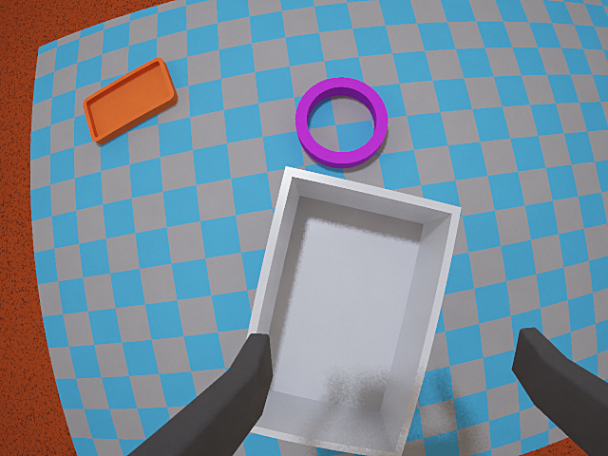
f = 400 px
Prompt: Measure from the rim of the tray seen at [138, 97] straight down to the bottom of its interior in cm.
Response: 1

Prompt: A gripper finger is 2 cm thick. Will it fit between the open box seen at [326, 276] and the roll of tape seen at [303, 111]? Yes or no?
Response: Yes

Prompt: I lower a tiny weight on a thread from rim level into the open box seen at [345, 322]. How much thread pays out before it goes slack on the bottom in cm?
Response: 10

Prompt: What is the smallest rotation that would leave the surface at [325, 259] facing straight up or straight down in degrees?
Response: 0

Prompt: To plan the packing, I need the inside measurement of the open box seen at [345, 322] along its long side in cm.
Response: 22

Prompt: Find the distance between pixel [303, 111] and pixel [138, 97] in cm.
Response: 21

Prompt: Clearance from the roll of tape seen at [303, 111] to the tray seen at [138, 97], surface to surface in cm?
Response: 15

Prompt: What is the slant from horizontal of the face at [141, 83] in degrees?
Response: 0

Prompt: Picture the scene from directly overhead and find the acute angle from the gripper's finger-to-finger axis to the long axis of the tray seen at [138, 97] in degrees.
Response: 25

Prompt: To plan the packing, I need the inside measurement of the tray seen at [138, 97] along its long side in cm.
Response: 11

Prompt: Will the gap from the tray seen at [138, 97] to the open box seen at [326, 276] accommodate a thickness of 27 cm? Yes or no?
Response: No

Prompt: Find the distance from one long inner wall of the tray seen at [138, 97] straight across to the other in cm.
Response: 6

